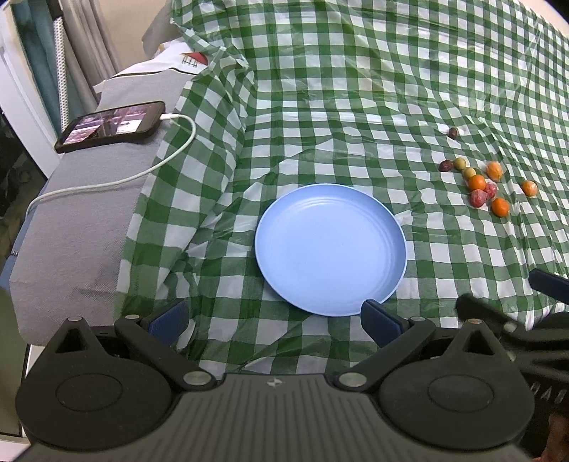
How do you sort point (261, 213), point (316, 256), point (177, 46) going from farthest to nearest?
point (177, 46)
point (261, 213)
point (316, 256)

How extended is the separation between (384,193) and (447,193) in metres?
0.127

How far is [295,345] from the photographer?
272 mm

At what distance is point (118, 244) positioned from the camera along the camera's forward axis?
0.211 metres

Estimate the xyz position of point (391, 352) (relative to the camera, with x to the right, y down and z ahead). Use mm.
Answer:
(35, 35, 70)

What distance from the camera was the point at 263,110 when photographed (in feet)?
1.790

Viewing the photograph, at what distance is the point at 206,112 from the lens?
1.275ft

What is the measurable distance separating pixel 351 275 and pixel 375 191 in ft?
0.535

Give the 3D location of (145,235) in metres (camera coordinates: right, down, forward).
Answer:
(-0.128, -0.001, 0.237)

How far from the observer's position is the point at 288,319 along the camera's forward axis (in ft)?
0.961

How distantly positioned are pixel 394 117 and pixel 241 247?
0.450 metres

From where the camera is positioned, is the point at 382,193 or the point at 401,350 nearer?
the point at 401,350

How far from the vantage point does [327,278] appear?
1.063ft

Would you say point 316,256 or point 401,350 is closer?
point 401,350

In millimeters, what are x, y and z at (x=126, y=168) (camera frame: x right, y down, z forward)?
(-166, -76, 253)

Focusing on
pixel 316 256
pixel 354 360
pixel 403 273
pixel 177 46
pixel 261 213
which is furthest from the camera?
pixel 177 46

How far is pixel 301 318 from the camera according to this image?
0.293m

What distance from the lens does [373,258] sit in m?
0.333

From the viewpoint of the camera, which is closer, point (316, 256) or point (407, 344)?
point (407, 344)

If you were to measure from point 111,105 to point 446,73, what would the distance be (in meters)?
0.764

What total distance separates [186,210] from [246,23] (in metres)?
0.490

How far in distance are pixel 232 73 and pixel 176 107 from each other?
0.189m

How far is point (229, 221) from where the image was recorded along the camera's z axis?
377mm
